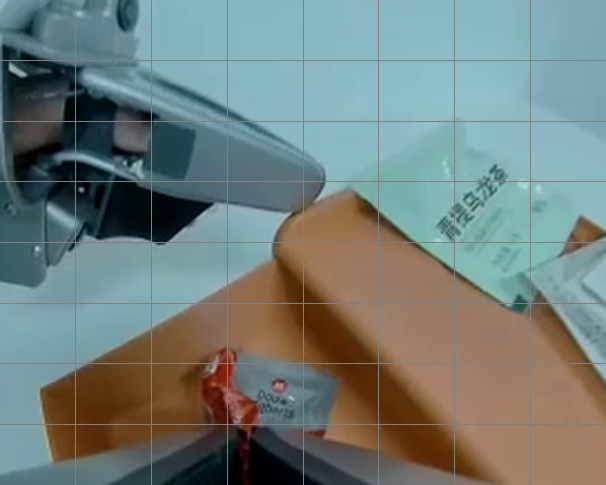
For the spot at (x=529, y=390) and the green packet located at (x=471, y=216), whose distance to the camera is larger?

green packet located at (x=471, y=216)

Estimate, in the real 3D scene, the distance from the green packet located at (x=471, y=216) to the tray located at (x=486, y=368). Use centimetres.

7.7

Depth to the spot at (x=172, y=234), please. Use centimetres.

17.9

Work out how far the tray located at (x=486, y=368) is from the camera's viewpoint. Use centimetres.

11.0

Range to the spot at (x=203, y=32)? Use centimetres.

28.0

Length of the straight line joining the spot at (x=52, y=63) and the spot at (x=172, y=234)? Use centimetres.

11.1

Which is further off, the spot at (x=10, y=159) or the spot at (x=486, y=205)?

spot at (x=486, y=205)

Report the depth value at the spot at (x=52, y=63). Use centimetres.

8.0

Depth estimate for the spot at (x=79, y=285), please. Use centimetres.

23.1

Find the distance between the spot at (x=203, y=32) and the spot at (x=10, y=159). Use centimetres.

26.0

